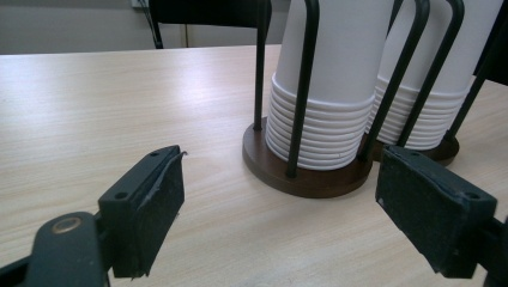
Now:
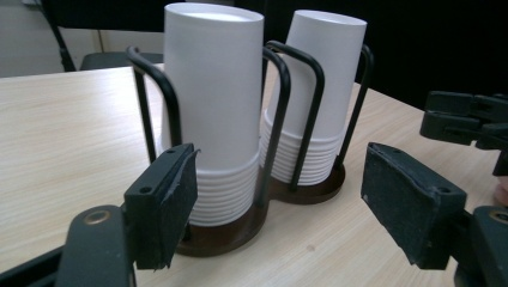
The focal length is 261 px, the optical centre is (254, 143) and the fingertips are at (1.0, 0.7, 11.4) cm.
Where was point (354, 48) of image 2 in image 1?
out of view
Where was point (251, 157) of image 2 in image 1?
[367, 97]
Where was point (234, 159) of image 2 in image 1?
[351, 94]
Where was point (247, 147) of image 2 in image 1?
[364, 86]
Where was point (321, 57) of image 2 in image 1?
out of view
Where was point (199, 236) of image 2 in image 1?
[303, 176]
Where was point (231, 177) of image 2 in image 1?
[347, 113]
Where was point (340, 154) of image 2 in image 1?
[455, 123]
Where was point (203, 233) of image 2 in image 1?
[306, 174]
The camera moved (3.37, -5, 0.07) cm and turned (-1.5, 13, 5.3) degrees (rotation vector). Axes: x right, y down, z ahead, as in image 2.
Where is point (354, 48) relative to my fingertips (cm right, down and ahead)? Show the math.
Match in image 1: out of view, so can't triangulate
Depth by eye ≈ 19.0 cm
Right of the camera = (x − centre x) × depth / focal length = (354 − 254) × 19.0 / 261 = 7.3 cm
Down from the camera = (y − centre y) × depth / focal length = (48 − 143) × 19.0 / 261 = -6.9 cm
Offset = (right, down, depth) − fingertips = (7.3, -6.9, 19.0) − (1.0, 0.7, 11.4) = (6.3, -7.6, 7.6) cm
Between the fingers? no
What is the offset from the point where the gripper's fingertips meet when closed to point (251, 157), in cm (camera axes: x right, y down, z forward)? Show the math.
Match in image 1: (367, 97)
Lens distortion: small
With the camera's turn undone = (367, 97) rotated by (1.5, -13, -5.3) degrees = (298, 86)
Shift in y = 86 − 157 = -71 px
Pixels from centre = 86 − 143 = -57 px
Depth = (focal length × move down − pixels from centre × move ahead) / shift = (261 × (-5) − (-57) × 0.07) / (-71) = (-1305 − (-3.99)) / (-71) = -1301.01 / (-71) = 18.3 cm
Right of the camera = (x − centre x) × depth / focal length = (251 − 254) × 18.3 / 261 = -0.2 cm
Down from the camera = (y − centre y) × depth / focal length = (157 − 143) × 18.3 / 261 = 1.0 cm
Offset = (right, down, depth) − fingertips = (-0.2, 1.0, 18.3) − (1.0, 0.7, 11.4) = (-1.2, 0.3, 6.9) cm
Between the fingers? no
